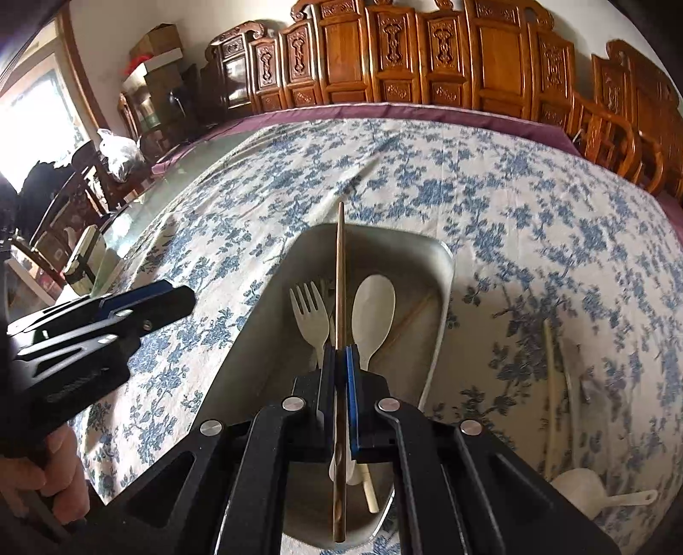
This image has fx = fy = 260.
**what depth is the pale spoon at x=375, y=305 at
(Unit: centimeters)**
Around 20.2 centimeters.

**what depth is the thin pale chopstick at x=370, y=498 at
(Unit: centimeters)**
Around 11.2 centimeters.

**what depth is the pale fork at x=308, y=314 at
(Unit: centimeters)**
Around 20.2 centimeters.

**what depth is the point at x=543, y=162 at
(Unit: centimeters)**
Around 32.2 centimeters.

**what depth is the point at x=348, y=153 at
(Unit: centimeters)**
Around 40.6 centimeters.

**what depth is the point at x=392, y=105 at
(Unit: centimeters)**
Around 88.8 centimeters.

